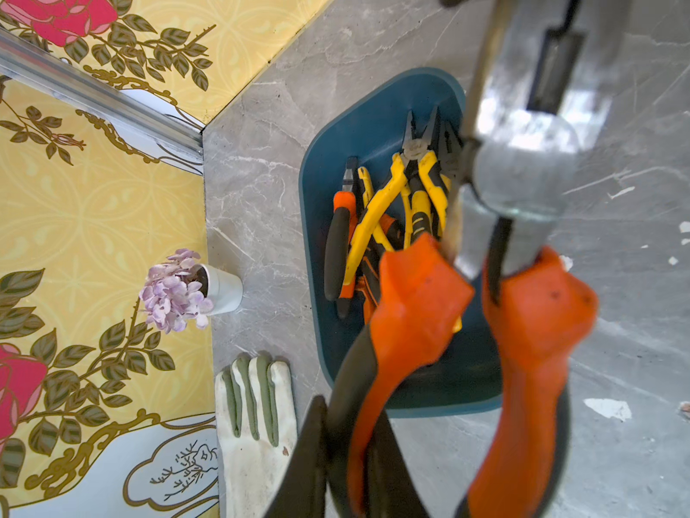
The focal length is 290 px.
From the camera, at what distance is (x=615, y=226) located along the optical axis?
0.20 m

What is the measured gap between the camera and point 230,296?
40.6 cm

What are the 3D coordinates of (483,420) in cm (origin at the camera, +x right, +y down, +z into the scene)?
(10.8, 11.8, 23.1)

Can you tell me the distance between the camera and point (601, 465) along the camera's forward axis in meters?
0.19

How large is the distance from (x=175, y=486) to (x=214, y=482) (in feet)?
0.19

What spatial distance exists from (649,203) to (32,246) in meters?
0.65

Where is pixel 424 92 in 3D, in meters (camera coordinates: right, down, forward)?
(0.069, -0.134, 0.247)

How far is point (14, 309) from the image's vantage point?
13.83 inches

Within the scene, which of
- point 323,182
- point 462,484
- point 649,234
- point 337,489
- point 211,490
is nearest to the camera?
point 337,489

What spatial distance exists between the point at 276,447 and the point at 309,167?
0.29 meters

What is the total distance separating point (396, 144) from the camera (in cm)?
30.3

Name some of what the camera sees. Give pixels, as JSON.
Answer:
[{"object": "orange pliers", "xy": [529, 314]}]

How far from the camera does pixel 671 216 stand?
187 mm

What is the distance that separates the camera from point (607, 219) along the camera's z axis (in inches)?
8.05

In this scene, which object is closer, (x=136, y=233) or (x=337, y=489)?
(x=337, y=489)

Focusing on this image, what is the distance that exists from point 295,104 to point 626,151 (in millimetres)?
376

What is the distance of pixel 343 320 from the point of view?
0.27 metres

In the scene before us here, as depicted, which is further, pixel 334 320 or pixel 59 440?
pixel 59 440
